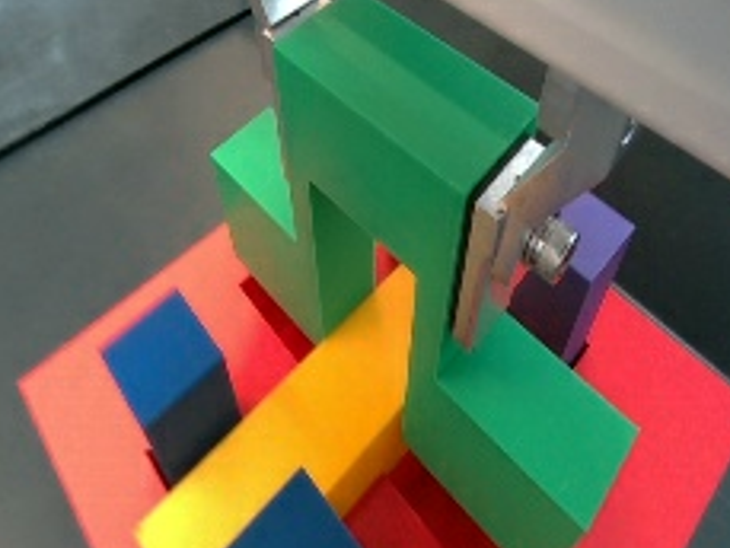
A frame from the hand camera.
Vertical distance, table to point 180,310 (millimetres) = 108
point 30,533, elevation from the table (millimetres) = 0
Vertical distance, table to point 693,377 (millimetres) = 55
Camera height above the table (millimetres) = 241
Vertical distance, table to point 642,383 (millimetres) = 55
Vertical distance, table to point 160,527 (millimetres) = 81
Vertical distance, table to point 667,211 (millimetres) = 47
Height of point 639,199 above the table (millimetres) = 45
